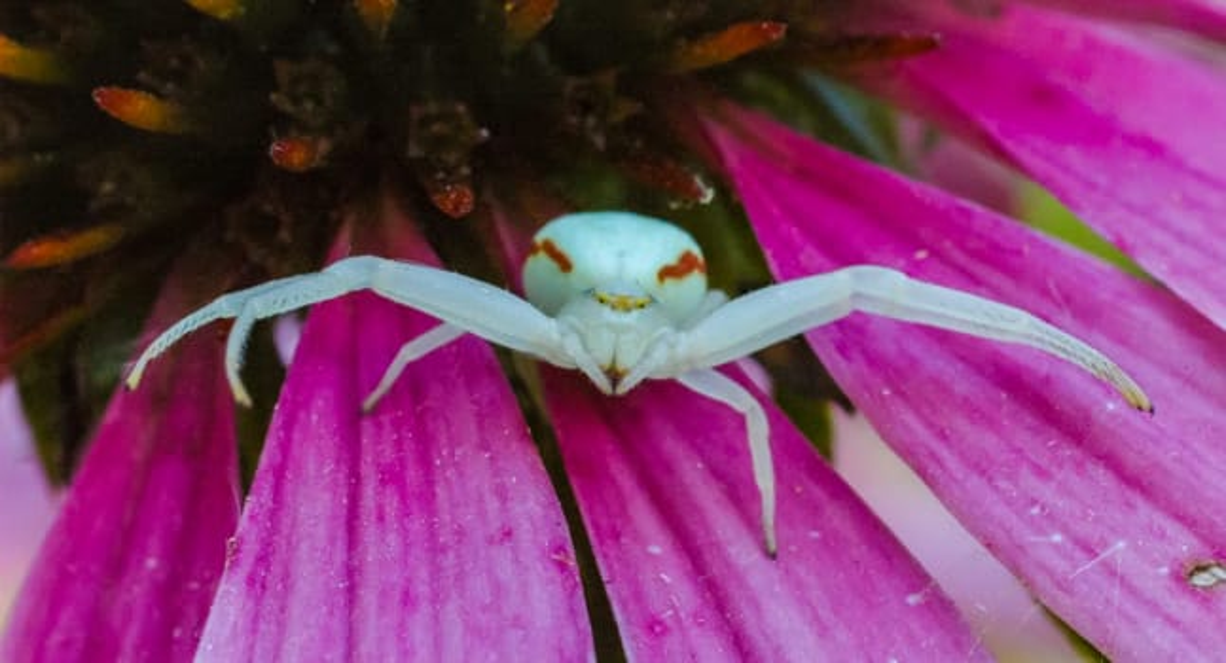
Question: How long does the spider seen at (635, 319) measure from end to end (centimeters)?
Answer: That's around 2.6 centimetres.

